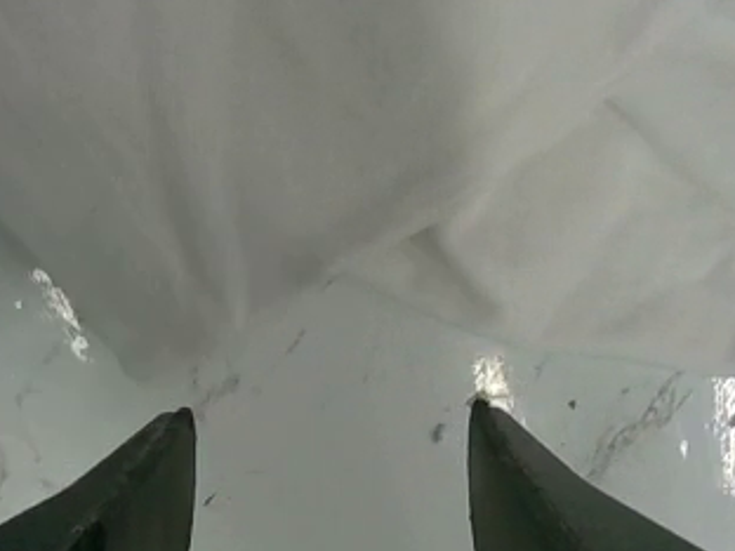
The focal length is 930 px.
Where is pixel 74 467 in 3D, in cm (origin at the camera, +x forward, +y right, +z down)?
(18.8, -6.1, 4.0)

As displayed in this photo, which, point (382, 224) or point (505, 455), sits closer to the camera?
point (505, 455)

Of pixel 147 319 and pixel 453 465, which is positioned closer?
pixel 147 319

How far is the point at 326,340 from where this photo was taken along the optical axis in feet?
0.639

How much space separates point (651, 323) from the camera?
225 millimetres

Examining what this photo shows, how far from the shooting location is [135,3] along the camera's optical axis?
0.152 metres

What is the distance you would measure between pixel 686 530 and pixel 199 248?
0.575ft

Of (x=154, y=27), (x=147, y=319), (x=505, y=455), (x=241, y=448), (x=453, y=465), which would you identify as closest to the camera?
(x=505, y=455)

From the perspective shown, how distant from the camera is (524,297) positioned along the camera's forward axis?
0.208 m

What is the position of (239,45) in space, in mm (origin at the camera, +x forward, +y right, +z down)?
(161, -22, -40)

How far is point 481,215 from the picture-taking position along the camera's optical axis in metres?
0.194

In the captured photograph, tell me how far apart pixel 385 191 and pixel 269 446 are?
63 millimetres

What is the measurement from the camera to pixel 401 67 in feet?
0.567

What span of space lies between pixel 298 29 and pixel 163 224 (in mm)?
43

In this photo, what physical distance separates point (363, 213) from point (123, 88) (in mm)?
53

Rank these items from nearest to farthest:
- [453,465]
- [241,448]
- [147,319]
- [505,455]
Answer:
[505,455] → [147,319] → [241,448] → [453,465]

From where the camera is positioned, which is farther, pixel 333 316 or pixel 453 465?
pixel 453 465

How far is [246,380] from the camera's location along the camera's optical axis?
0.631ft

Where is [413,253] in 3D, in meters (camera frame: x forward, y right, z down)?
(0.192, 0.009, -0.004)

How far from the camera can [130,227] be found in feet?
0.553

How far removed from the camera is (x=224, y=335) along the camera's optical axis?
7.32 inches

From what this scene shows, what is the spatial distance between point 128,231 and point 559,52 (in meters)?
0.090

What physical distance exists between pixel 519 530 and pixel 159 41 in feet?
0.330
